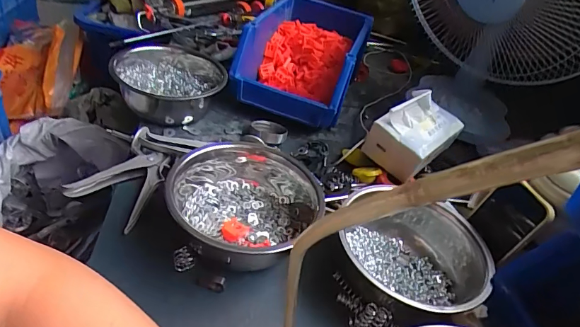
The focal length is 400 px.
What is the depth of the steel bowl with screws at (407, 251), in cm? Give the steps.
Edges: (347, 258), (492, 258)
True size: about 17.4 cm
Size in the image = 492 - 347 = 145 px
Depth = focal length * true size / size in the image = 400 * 17.4 / 145 = 48.0 cm
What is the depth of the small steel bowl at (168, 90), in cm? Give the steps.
Edges: (109, 74), (227, 74)
True size: about 20.4 cm
Size in the image = 227 - 109 = 118 px
Depth = focal length * true size / size in the image = 400 * 20.4 / 118 = 69.2 cm
